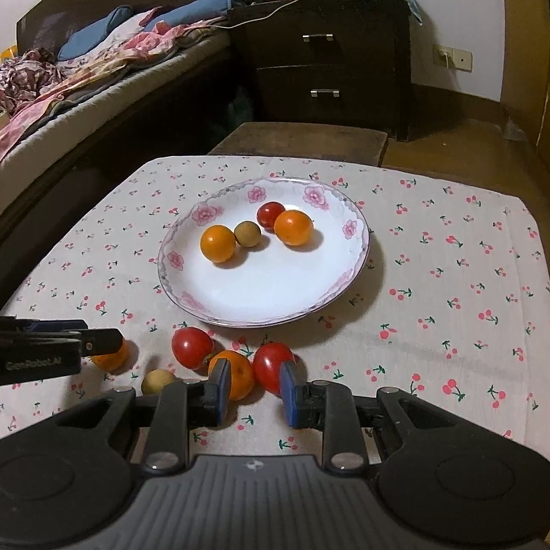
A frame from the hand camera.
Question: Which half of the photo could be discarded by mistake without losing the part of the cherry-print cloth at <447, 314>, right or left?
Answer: left

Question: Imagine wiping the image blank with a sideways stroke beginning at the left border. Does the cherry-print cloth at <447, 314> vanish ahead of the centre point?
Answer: no

